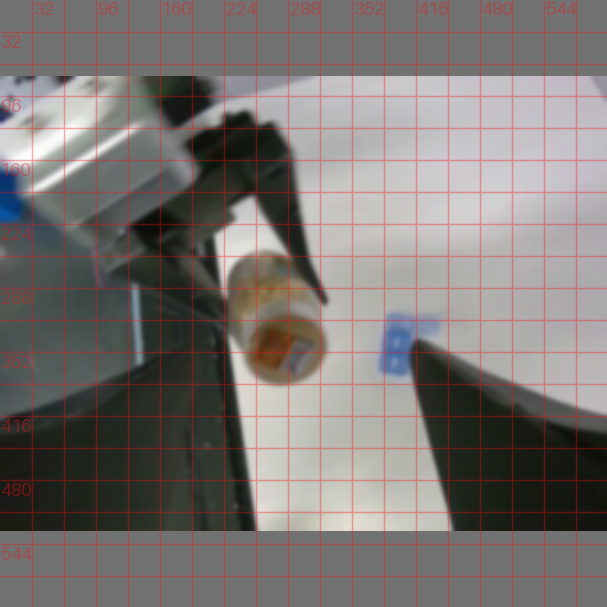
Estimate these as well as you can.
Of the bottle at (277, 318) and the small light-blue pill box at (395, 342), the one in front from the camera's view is the bottle.
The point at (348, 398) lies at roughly 20.9 inches from the camera.
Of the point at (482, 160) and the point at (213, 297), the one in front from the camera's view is the point at (213, 297).
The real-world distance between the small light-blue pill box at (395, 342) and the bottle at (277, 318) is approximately 15.2 inches.
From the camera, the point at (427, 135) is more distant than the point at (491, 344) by 4.7 inches.
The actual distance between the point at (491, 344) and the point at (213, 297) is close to 17.6 inches.
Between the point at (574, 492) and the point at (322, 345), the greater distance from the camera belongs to the point at (322, 345).
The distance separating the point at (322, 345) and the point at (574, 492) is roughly 4.8 inches.
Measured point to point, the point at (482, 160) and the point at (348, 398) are 17.7 inches apart.
